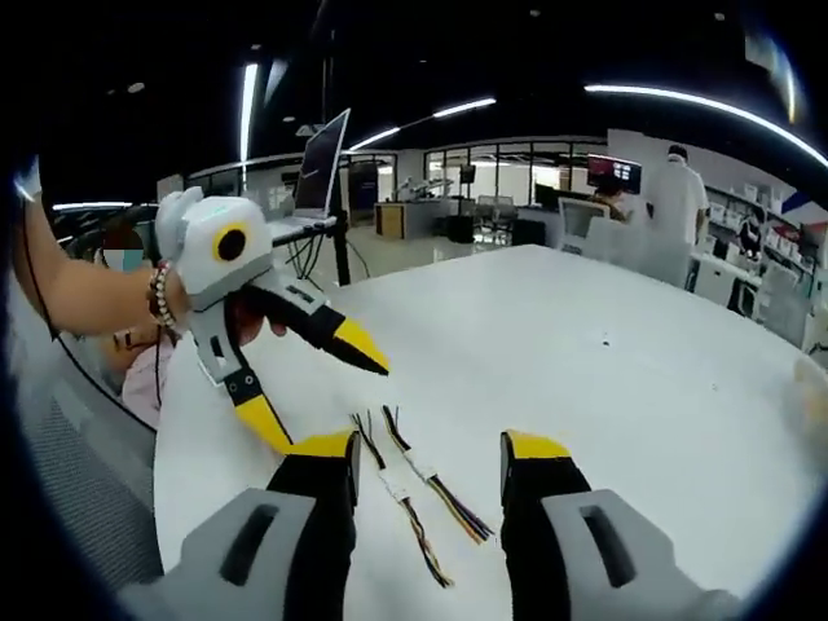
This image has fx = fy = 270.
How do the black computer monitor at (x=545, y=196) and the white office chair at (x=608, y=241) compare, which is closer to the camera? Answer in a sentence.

When the black computer monitor at (x=545, y=196) and the white office chair at (x=608, y=241) are compared by distance to the camera, the closer is the white office chair.

